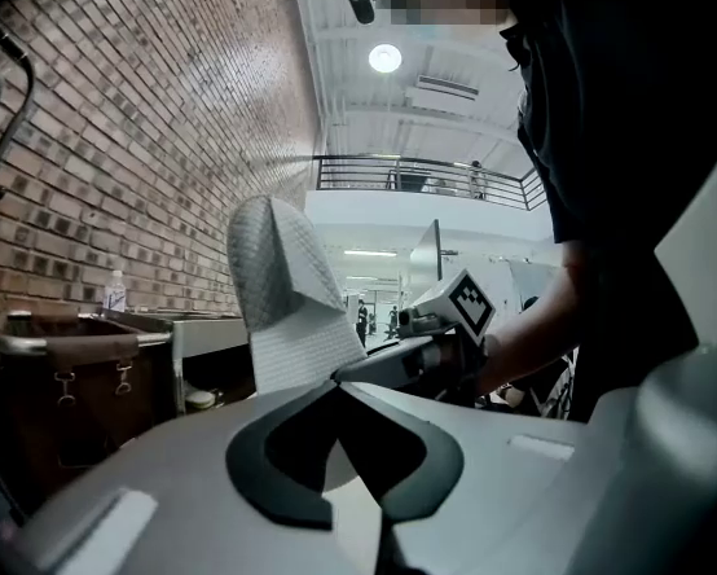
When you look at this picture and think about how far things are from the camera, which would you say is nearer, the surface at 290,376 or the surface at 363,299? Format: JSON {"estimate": "surface at 290,376"}
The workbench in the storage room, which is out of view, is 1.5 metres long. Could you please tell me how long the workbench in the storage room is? The workbench in the storage room is 1.5 metres long.
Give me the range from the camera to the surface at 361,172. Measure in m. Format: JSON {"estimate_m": 3.33}
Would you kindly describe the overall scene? This is a wide-angle view inside a large indoor space with a brick wall on the left and a railed upper level in the background. A person in dark clothing stands on the right, with an arm reaching toward a device that carries a black-and-white square marker. Dark gripper fingers are in the foreground, with a pale, textured, rounded object standing beyond them.
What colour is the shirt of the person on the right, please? Black or very dark.
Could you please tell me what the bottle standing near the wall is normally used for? It is normally used for holding a drink, such as water.
